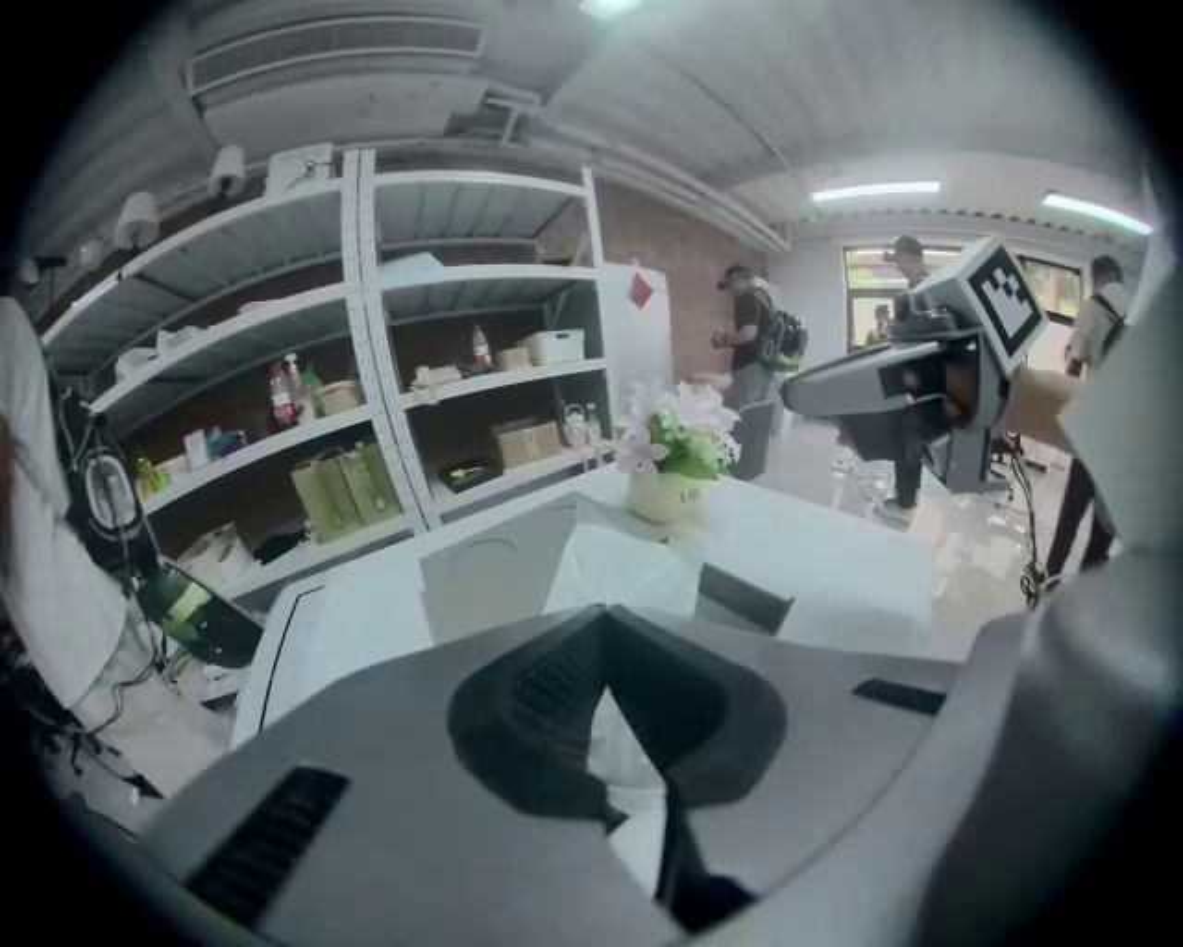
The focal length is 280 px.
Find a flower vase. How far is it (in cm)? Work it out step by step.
Location: (662, 498)
Edge pixels: (629, 498), (701, 498)
Apparent size = 701 - 629 = 72 px
Real size: about 10.9 cm
Distance from the camera = focal length * real size / apparent size = 280 * 10.9 / 72 = 42.4 cm
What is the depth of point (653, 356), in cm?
156.5
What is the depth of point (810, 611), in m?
0.220
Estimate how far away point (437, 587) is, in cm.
25.6
